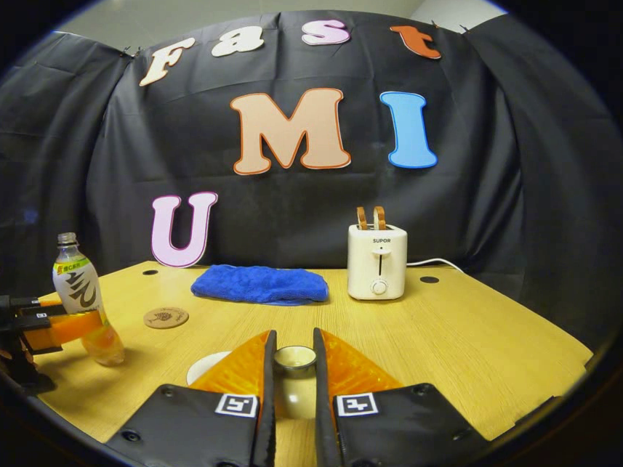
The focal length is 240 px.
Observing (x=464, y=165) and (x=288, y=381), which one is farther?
(x=464, y=165)

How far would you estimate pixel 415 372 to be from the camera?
0.232 metres

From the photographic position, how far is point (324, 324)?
0.401 m

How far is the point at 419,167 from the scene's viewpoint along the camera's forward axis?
0.686m

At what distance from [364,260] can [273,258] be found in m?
0.412

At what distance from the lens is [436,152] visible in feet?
2.178

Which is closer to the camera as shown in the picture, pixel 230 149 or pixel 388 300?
pixel 388 300

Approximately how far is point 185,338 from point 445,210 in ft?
2.639

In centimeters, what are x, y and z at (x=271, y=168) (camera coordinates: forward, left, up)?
(75.1, 13.3, 24.8)

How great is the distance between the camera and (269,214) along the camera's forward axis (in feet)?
2.568

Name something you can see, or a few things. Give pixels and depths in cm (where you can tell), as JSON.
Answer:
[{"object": "round coaster", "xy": [166, 318], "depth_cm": 35.7}, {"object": "blue cloth", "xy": [259, 283], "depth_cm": 54.2}, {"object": "white toaster", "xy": [378, 261], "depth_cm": 48.0}, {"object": "bottle", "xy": [79, 298]}]

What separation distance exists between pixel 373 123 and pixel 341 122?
110 mm

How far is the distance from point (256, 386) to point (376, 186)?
0.739 m

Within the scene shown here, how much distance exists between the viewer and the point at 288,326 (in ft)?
1.279

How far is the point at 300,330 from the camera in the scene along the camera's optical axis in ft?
1.230

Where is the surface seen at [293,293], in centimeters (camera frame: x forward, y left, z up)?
(49.9, 3.9, -15.0)

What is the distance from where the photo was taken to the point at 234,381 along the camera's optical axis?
0.260 feet

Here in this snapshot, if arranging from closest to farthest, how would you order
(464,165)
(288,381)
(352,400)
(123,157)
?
(352,400), (288,381), (464,165), (123,157)
